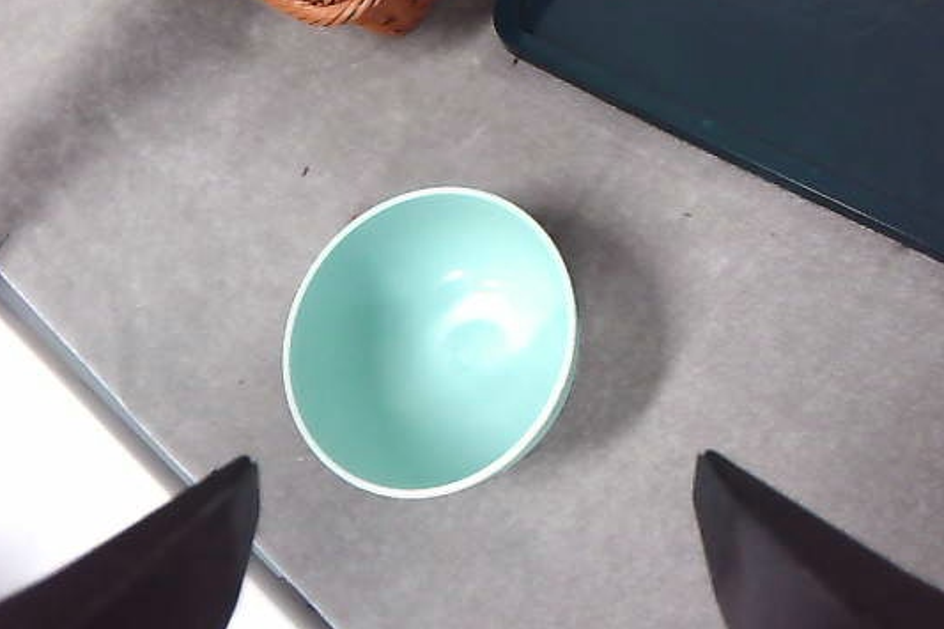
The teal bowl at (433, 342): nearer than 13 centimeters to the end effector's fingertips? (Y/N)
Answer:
N
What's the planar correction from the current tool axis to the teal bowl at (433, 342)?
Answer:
left by 2.0 centimeters, down by 8.0 centimeters
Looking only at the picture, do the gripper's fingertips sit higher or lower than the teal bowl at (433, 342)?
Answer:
lower
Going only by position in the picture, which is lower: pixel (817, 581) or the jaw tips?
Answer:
pixel (817, 581)
